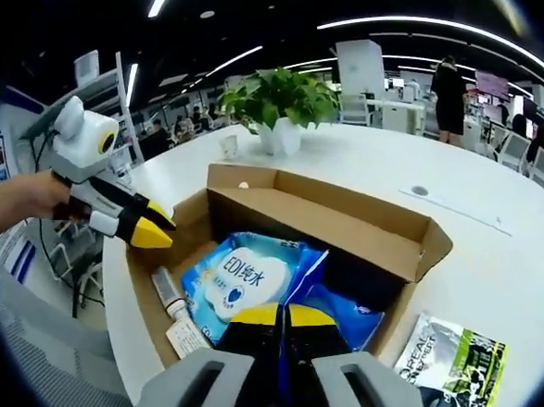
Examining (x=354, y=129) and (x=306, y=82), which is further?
(x=354, y=129)

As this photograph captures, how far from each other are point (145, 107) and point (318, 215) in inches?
261.34

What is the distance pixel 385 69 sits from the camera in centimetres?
407.8

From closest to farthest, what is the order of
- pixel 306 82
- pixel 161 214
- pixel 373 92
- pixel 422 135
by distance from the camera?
pixel 161 214
pixel 306 82
pixel 422 135
pixel 373 92

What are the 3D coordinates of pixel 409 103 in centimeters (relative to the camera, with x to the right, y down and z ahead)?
(348.5, -266.4, 366.2)

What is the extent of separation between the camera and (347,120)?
9.510ft

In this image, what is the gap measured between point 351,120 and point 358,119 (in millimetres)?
115

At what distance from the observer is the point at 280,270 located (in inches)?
5.92

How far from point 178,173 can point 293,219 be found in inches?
26.74

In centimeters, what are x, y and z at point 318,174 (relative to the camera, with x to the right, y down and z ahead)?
(11.4, -7.3, 47.5)

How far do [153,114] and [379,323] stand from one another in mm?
6700

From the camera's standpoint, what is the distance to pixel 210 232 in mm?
315

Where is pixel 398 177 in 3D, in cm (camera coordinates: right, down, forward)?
(30.4, -6.7, 40.0)

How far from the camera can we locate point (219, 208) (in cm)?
28.3

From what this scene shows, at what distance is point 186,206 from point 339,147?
1.816ft

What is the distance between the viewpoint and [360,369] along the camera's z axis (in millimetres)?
42

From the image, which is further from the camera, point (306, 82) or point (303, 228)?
point (306, 82)

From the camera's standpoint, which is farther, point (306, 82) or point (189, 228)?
point (306, 82)

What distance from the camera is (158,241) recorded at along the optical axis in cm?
17.7

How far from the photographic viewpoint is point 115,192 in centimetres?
17.9

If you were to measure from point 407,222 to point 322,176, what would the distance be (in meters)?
0.263

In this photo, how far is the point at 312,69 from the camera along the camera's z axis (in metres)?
4.917

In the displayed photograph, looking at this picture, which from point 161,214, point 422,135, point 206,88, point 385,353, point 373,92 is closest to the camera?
point 385,353
